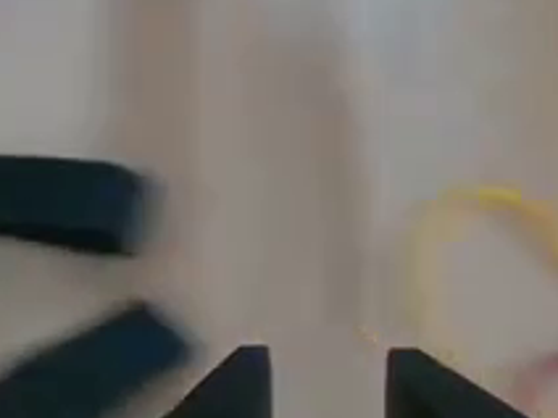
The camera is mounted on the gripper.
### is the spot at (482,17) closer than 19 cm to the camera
no

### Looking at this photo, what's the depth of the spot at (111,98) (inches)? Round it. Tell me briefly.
The z-distance from the camera to the spot at (111,98) is 10 in.

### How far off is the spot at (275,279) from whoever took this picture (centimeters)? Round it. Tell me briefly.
From where the picture was taken, the spot at (275,279) is about 21 cm away.

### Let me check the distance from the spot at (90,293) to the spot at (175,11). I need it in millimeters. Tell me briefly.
The distance of the spot at (90,293) from the spot at (175,11) is about 92 mm.

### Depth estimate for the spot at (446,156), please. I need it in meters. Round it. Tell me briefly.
Looking through the camera, the spot at (446,156) is about 0.22 m away.

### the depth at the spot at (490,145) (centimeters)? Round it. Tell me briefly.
Measured from the camera, the spot at (490,145) is 22 cm away.

